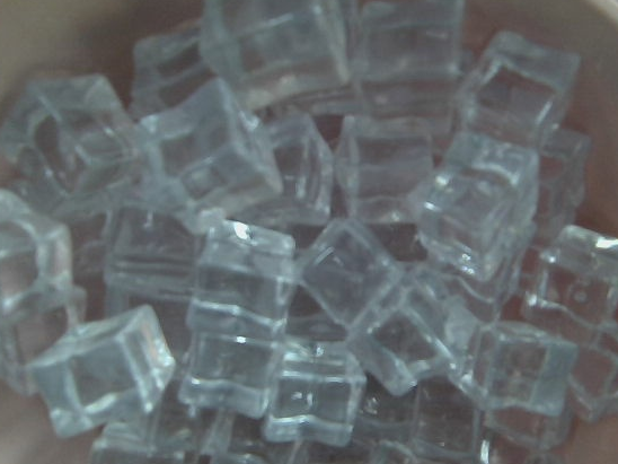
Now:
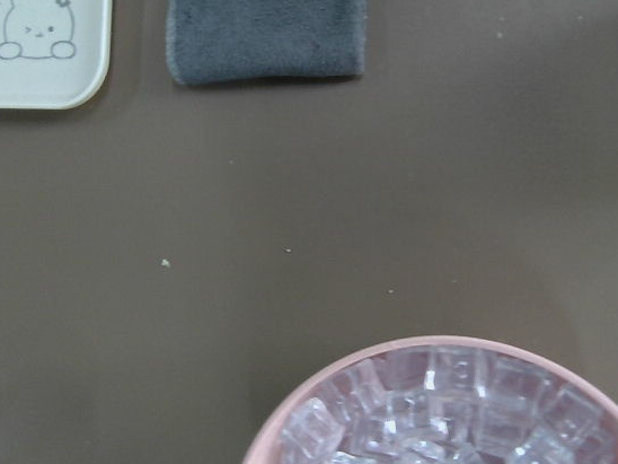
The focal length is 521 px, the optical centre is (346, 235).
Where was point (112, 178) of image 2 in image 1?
out of view
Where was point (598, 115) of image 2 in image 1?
out of view
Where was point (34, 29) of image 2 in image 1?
out of view
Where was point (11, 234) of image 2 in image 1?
out of view
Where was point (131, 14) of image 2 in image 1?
out of view
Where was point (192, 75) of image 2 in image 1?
out of view
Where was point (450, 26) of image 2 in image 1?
out of view
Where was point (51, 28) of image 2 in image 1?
out of view
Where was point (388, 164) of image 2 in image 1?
out of view
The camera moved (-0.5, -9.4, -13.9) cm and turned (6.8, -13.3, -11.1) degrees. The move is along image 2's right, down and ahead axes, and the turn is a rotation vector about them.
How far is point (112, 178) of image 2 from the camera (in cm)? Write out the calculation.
Same point in image 1: out of view, so can't triangulate
Depth ≈ 35.8 cm
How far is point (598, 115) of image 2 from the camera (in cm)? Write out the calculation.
Same point in image 1: out of view, so can't triangulate
Depth ≈ 30.9 cm
